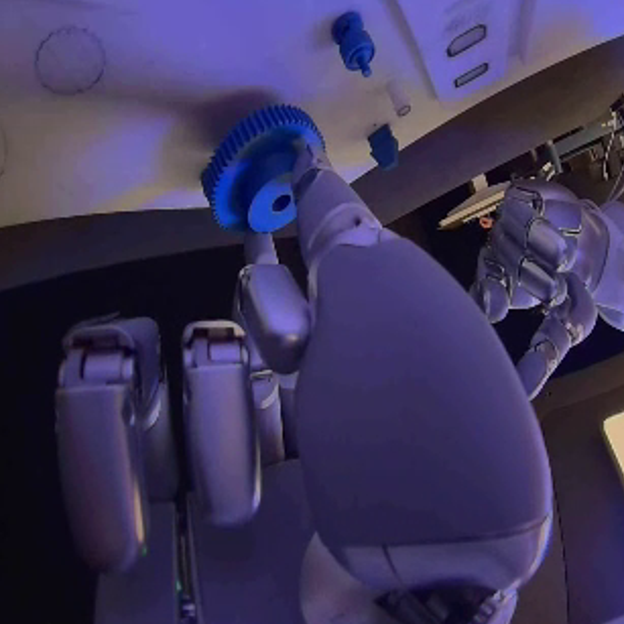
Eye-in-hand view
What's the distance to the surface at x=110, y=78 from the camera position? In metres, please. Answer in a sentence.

The surface at x=110, y=78 lies at roughly 0.064 metres from the camera.

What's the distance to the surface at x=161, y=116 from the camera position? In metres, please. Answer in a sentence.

The surface at x=161, y=116 lies at roughly 0.093 metres from the camera.

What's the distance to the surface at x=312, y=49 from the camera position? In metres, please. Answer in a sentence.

The surface at x=312, y=49 lies at roughly 0.093 metres from the camera.

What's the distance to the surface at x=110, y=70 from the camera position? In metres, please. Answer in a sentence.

The surface at x=110, y=70 lies at roughly 0.062 metres from the camera.

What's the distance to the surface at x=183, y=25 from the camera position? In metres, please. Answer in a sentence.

The surface at x=183, y=25 lies at roughly 0.062 metres from the camera.

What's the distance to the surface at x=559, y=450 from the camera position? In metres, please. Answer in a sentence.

The surface at x=559, y=450 lies at roughly 1.457 metres from the camera.

